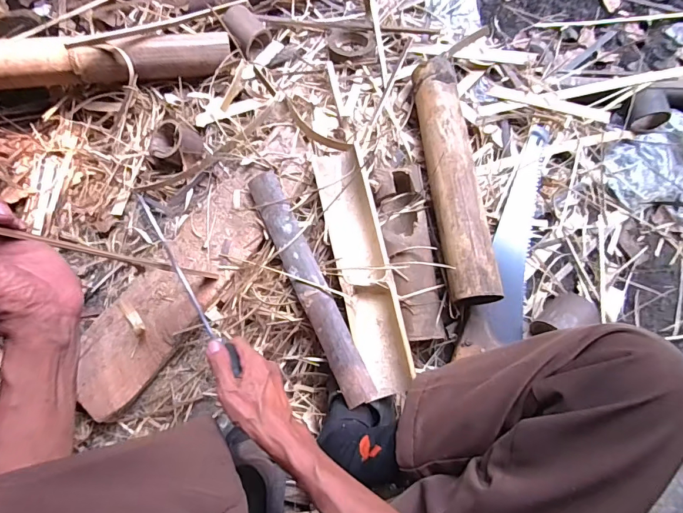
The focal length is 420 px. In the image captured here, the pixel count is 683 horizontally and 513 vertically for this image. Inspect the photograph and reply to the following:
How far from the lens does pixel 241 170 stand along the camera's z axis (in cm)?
72.7

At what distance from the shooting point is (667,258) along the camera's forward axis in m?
0.747

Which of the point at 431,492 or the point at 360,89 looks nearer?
the point at 431,492

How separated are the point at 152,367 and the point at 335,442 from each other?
317 millimetres

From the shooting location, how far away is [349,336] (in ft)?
2.034

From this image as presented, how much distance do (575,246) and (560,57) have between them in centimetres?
40.5

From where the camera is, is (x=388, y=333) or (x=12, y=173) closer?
(x=388, y=333)

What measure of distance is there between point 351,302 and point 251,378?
0.720 ft

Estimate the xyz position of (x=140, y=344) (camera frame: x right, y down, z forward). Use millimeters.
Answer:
(-319, 140, 666)

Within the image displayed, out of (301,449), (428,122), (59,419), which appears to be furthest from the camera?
(428,122)

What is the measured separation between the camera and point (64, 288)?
13.31 inches

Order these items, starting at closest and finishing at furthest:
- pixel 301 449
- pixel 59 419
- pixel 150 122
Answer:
pixel 59 419, pixel 301 449, pixel 150 122

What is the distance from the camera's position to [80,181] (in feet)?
2.561

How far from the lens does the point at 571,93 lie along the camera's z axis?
76.2 cm

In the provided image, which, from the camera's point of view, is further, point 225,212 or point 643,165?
point 643,165

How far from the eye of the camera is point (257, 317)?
2.202ft

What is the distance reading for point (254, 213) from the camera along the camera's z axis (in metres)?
0.703

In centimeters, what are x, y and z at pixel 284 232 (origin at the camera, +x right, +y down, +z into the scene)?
(-9.0, -3.8, 66.6)

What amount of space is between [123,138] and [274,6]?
0.412 m

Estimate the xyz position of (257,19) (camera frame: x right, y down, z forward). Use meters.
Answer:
(-0.170, -0.478, 0.844)

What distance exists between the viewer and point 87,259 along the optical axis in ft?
2.428

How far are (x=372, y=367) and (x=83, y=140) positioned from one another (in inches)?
27.45

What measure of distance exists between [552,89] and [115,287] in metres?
0.850
